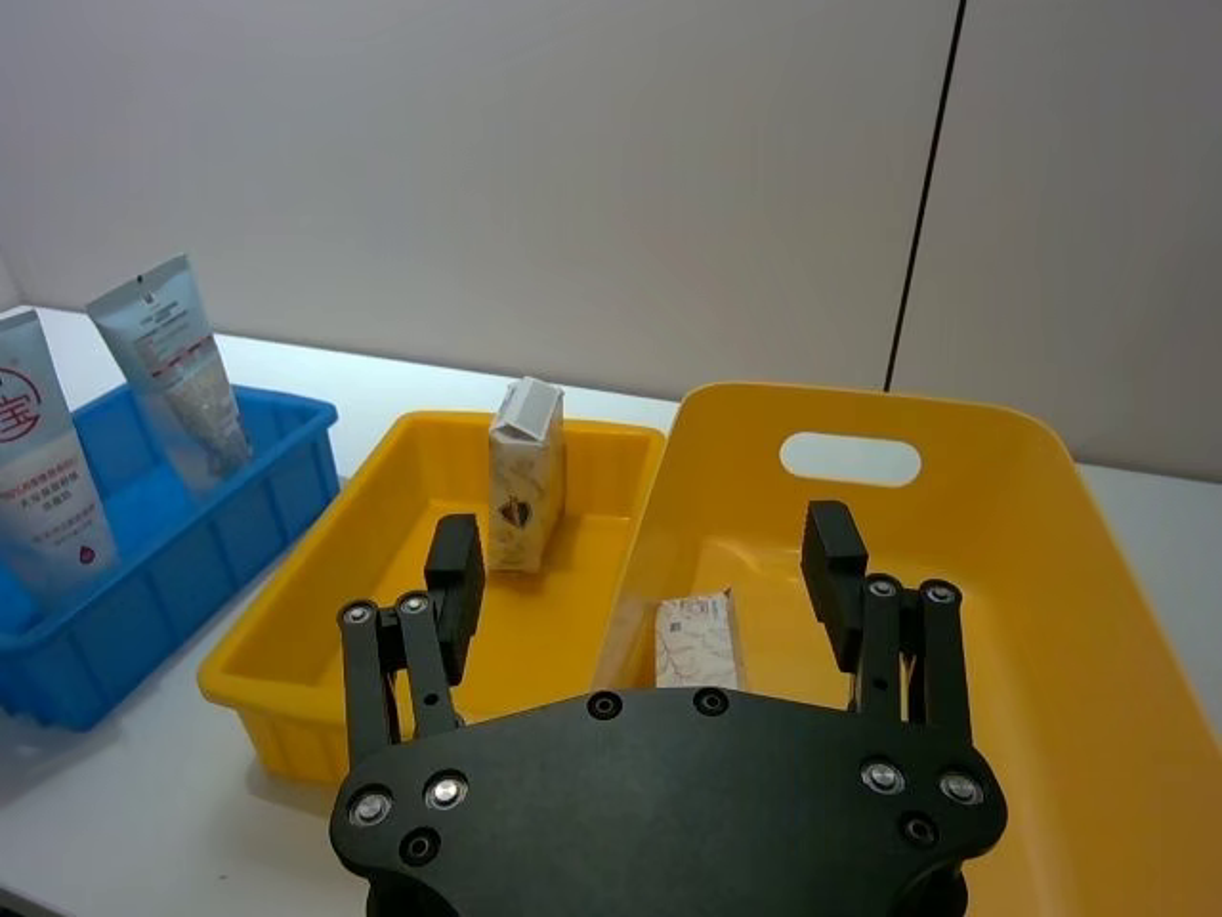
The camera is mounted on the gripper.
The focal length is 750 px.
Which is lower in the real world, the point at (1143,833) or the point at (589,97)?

point at (1143,833)

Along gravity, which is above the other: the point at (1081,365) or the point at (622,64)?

point at (622,64)

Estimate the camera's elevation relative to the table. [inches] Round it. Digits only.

13

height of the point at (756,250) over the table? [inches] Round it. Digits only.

6

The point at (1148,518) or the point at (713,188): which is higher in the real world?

point at (713,188)

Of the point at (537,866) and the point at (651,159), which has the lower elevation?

point at (651,159)

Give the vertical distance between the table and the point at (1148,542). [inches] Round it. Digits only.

0

